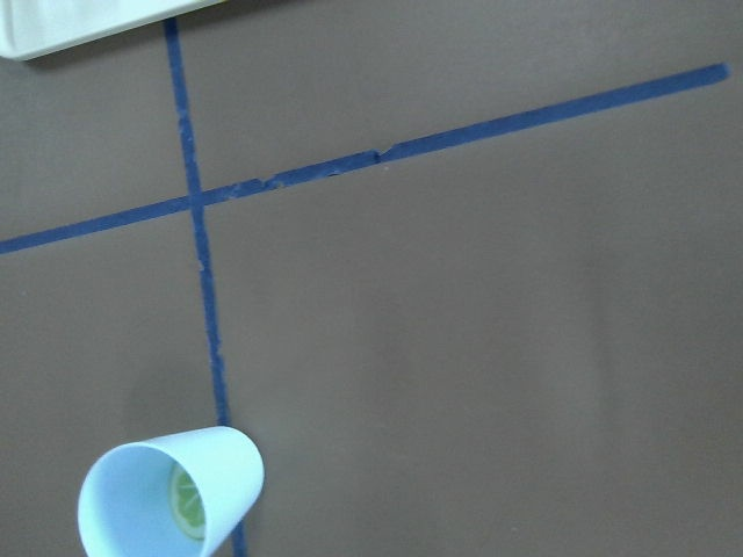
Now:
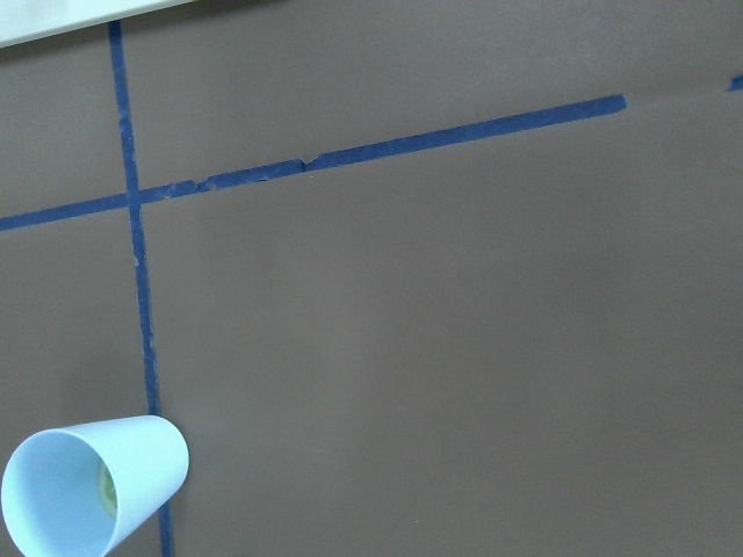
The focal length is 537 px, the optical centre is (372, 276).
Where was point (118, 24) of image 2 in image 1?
[175, 21]
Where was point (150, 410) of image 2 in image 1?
[220, 421]
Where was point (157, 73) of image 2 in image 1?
[216, 69]
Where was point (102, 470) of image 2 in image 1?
[174, 486]
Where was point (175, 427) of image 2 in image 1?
[248, 438]
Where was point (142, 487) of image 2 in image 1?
[226, 503]
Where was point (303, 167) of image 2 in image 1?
[377, 159]
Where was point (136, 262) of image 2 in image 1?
[201, 267]
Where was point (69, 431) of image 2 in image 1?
[149, 444]
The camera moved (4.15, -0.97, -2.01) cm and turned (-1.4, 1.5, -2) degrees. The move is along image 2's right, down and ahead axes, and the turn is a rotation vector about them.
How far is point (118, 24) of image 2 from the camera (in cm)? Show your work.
Match in image 1: (175, 21)
Lens distortion: small
Corrected for the turn = (175, 21) rotated by (1.4, -1.5, 2) degrees = (166, -5)
Shift in x = 166 - 118 = 48 px
Pixels from centre = 166 - 372 = -206 px
Depth = (focal length * move right - pixels from centre * move ahead) / shift = (537 * 4.15 - (-206) * (-2.01)) / 48 = (2228.55 - 414.06) / 48 = 1814.49 / 48 = 37.8 cm
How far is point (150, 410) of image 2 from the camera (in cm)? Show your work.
Match in image 1: (220, 421)
Lens distortion: small
Corrected for the turn = (220, 421) rotated by (1.4, -1.5, 2) degrees = (201, 402)
Shift in x = 201 - 150 = 51 px
Pixels from centre = 201 - 372 = -171 px
Depth = (focal length * move right - pixels from centre * move ahead) / shift = (537 * 4.15 - (-171) * (-2.01)) / 51 = (2228.55 - 343.71) / 51 = 1884.84 / 51 = 37.0 cm
